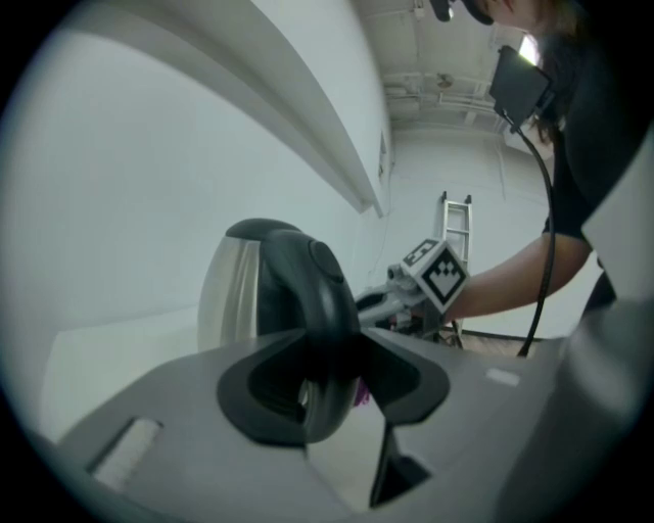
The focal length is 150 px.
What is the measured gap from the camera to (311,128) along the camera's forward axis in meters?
0.546

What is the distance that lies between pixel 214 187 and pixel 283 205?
269 millimetres

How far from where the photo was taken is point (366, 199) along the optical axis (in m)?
1.415

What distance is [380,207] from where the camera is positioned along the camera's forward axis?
159.4cm

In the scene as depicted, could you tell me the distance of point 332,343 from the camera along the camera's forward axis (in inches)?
3.00

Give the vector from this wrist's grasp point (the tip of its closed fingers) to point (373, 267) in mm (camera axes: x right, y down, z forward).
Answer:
(588, 60, 1891)

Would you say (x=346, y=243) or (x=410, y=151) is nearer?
(x=346, y=243)

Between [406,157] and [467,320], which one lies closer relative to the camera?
[467,320]

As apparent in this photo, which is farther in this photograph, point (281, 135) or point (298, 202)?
point (298, 202)

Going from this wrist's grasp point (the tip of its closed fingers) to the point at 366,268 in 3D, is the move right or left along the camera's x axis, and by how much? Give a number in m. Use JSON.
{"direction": "right", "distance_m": 0.440}

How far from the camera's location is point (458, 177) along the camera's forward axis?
62.34 inches

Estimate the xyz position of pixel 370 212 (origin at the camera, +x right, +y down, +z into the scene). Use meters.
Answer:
(0.444, -0.489, 1.576)

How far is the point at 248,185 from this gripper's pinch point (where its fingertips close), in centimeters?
47.1

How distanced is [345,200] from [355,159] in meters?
0.358

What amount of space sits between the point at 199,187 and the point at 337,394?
44.9 cm

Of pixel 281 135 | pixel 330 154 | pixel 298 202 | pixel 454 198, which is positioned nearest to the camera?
pixel 281 135

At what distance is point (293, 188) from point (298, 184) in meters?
0.039

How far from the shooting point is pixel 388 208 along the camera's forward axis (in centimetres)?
196.8

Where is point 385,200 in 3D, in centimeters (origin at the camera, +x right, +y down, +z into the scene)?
(73.4, -74.9, 184.8)

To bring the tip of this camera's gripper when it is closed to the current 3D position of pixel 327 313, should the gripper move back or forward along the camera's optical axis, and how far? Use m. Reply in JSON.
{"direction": "back", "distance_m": 0.031}

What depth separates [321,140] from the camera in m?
0.631

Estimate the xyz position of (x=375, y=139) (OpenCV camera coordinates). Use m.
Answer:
(0.368, -0.943, 1.008)

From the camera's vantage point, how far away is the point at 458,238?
158.5cm

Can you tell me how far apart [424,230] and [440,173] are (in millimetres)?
875

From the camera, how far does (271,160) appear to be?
1.480 ft

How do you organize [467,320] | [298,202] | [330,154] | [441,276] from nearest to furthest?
[441,276] → [298,202] → [330,154] → [467,320]

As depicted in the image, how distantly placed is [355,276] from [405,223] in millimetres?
1052
